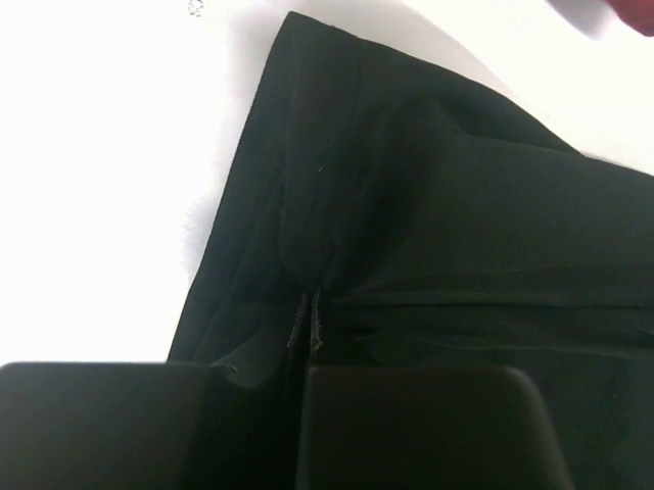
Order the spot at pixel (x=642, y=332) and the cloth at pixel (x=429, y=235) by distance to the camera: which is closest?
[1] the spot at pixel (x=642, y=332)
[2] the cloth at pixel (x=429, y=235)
[2] the cloth at pixel (x=429, y=235)
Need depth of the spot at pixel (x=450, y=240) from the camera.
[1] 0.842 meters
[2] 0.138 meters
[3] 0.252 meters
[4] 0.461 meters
[2] 0.138 meters
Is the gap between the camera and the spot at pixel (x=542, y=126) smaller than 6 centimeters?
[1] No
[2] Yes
[1] No
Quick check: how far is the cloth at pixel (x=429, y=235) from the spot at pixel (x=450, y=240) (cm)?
0.8 centimeters
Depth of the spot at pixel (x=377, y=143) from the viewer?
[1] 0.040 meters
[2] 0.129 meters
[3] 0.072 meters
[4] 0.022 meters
[2] 0.129 meters
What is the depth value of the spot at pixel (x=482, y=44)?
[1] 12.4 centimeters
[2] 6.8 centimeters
[1] 12.4 centimeters
